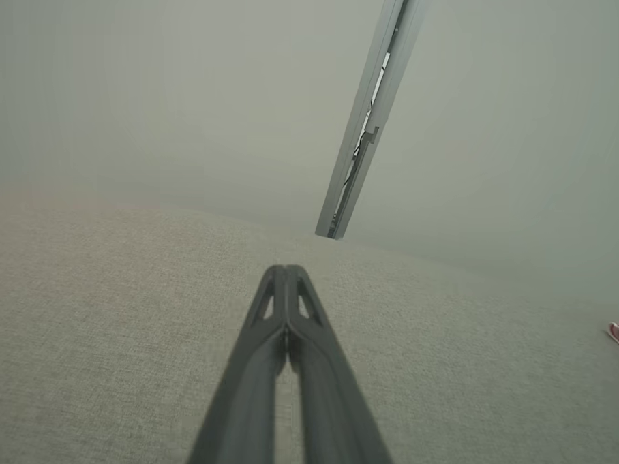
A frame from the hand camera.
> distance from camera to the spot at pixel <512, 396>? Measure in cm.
26.9 cm.
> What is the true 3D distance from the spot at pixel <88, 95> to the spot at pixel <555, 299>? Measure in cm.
89.9 cm.
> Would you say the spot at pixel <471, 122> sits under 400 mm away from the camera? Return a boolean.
False
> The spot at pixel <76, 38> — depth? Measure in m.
0.606 m.
